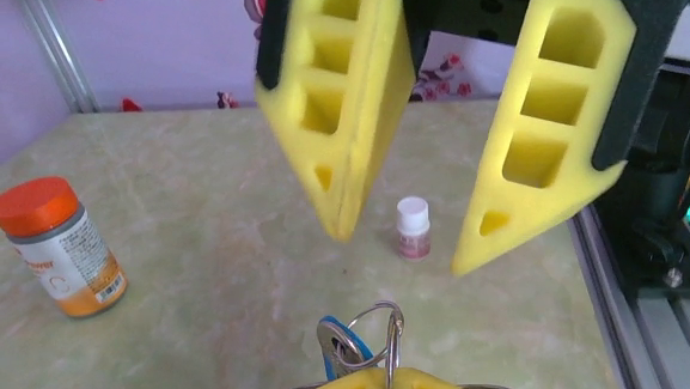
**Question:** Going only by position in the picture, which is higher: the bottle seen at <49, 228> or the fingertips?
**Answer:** In the picture, the bottle seen at <49, 228> appears higher than the fingertips.

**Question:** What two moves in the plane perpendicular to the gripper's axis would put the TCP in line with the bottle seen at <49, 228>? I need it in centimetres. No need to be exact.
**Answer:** You'd move 25 cm to the left and 10 cm down.

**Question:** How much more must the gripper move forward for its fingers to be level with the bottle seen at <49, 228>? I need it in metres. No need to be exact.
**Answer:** 0.22 m or so.

